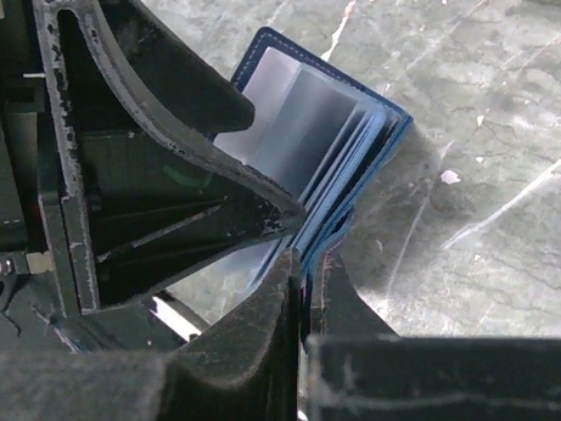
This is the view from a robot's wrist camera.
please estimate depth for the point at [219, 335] Depth: 8.8 cm.
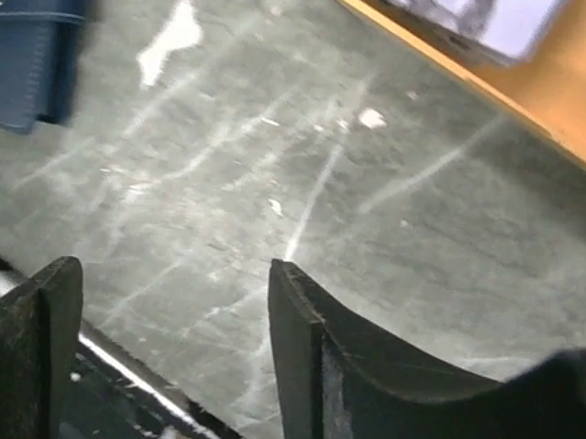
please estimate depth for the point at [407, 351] Depth: 9.3 cm.
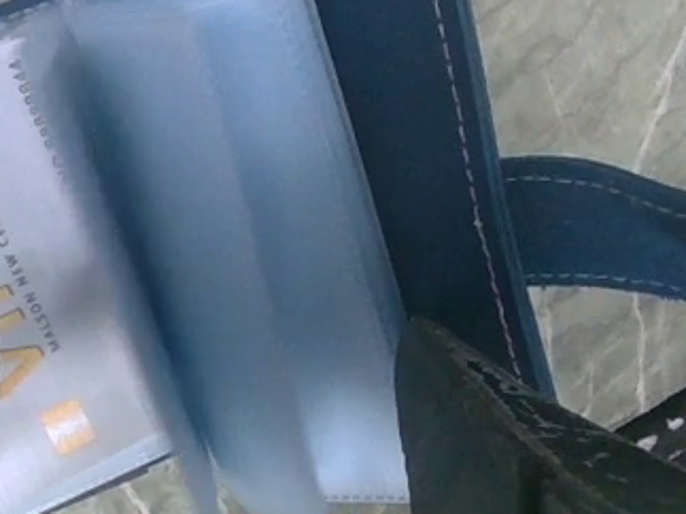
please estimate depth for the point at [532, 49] Depth: 20.3 cm.
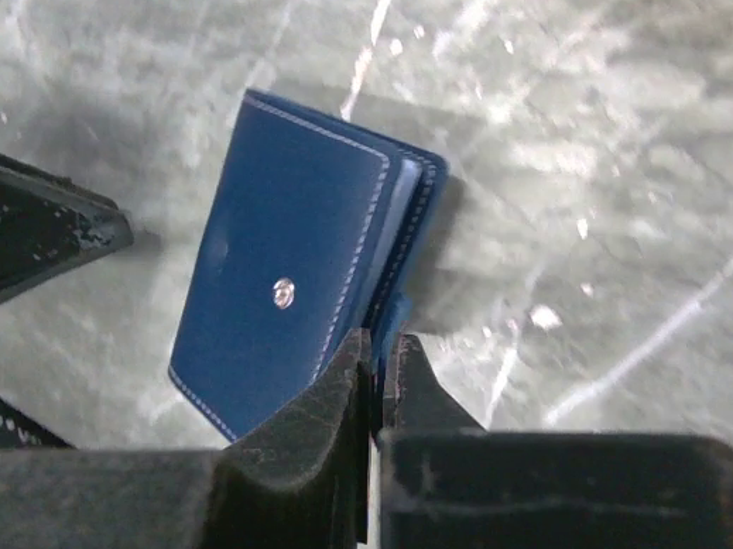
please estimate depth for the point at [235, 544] Depth: 3.8 cm.
